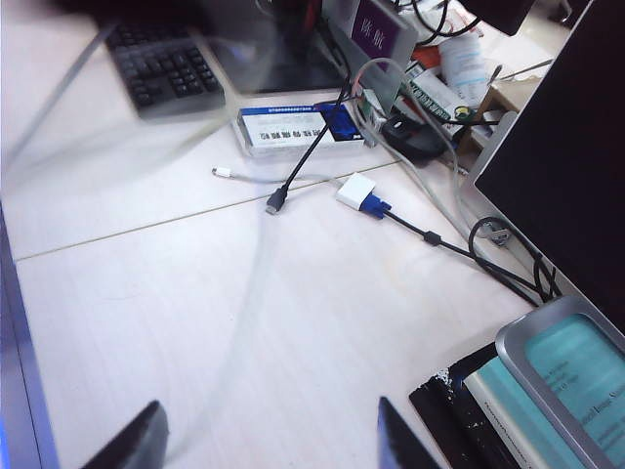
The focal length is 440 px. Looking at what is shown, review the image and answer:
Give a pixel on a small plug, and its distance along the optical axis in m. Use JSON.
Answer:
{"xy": [223, 173], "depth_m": 0.636}

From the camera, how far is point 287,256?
57.1 cm

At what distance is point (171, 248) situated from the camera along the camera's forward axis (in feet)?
1.78

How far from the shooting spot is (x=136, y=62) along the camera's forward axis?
74.0 cm

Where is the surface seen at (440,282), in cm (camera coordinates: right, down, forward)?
(16.4, 6.7, 59.4)

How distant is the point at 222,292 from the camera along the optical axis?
0.52m

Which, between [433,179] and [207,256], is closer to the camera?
[207,256]

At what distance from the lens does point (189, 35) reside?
83.2 cm

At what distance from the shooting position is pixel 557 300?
18.62 inches

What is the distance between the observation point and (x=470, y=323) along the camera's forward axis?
560 millimetres

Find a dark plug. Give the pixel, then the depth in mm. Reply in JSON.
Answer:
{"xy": [275, 205], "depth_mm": 608}

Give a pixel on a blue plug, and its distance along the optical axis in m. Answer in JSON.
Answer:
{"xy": [373, 206], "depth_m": 0.643}

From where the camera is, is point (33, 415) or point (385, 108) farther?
point (385, 108)

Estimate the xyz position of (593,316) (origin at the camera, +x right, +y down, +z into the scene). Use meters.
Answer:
(0.289, 0.087, 0.469)

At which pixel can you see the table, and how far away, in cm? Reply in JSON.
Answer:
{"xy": [245, 323], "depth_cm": 49.9}

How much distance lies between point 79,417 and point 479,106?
67.8cm

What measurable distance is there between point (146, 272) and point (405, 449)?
480mm

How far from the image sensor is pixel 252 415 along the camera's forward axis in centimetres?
43.9

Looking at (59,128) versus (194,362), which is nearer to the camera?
(194,362)

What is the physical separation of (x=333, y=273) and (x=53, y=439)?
335mm

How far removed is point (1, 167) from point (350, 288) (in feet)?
1.55
